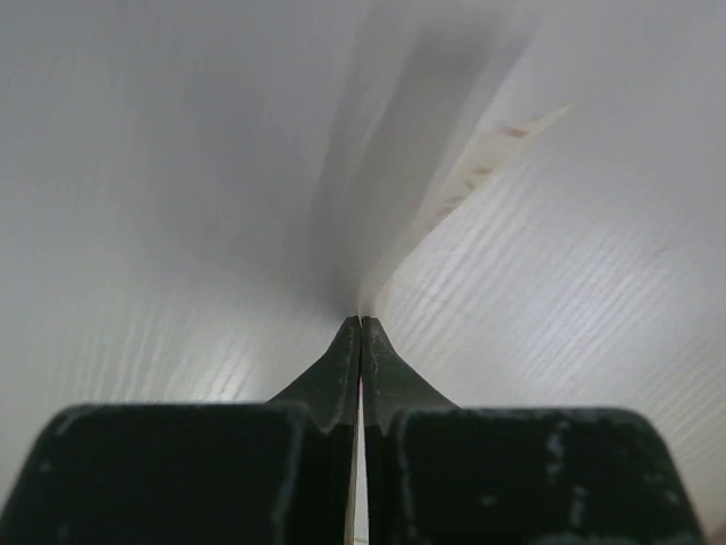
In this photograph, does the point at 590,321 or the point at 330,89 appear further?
the point at 590,321

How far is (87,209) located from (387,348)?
101 mm

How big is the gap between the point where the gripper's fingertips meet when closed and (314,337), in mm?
22

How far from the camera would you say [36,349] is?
161 mm

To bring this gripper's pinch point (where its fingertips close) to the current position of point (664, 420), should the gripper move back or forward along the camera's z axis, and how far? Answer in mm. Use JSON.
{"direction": "forward", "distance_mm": 38}

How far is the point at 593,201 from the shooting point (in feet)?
0.44

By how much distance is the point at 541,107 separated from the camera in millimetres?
120

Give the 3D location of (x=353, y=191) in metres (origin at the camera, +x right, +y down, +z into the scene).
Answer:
(-0.005, -0.024, 0.132)

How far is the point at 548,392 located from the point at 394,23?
0.15 metres

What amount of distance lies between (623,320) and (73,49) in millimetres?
191

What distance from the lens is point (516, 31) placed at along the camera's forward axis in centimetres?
11.1

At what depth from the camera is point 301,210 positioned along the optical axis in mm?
135

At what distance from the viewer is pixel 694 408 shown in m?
0.18

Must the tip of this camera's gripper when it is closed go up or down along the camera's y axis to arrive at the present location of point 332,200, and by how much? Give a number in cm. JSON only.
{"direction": "up", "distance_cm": 3.9}

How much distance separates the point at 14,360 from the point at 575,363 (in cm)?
21.5

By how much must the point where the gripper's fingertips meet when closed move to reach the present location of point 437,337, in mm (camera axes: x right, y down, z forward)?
(27, 7, 12)

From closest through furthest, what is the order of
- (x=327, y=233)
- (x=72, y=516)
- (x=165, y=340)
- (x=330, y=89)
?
(x=72, y=516), (x=330, y=89), (x=327, y=233), (x=165, y=340)

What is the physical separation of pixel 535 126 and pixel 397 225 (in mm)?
49

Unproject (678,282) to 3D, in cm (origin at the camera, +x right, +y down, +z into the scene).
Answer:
(10.8, 0.4, 15.1)

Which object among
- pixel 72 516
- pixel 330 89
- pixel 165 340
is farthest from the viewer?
pixel 165 340

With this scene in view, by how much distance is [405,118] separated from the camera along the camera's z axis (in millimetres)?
122

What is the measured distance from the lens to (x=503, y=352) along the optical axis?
0.17 metres

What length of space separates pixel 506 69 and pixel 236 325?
0.388 feet

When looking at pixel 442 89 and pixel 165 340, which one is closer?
pixel 442 89

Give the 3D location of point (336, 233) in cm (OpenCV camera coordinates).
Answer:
(-1.0, -1.2, 13.9)

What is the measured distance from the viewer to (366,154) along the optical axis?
0.13m

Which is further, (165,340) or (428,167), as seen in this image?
(165,340)
